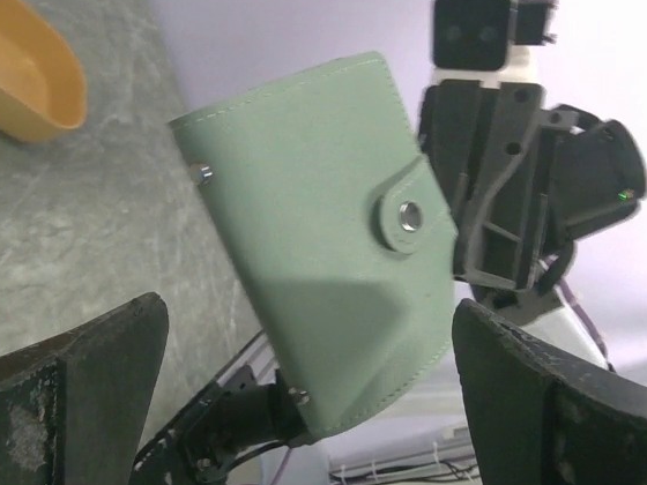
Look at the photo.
Which has the lower depth value, the surface at <486, 105> or the surface at <646, 412>?
Answer:
the surface at <646, 412>
Estimate the distance from the camera to the surface at <16, 308>. Answer in inches.
Answer:
14.1 in
Which of the surface at <259, 266> and the surface at <259, 17> is the camera farther from?
Answer:
the surface at <259, 17>
What's the range from the camera to the surface at <94, 375>, in inches?
Answer:
4.1 in
How long would a straight line from the surface at <646, 412> to the surface at <16, 308> be, in inches?
Answer:
15.5 in
Distance of the surface at <250, 283> from the lens, in inches?
Answer:
5.7 in
What distance is there between the surface at <486, 105> and the surface at <250, 283>, in inches?
Answer:
6.4 in
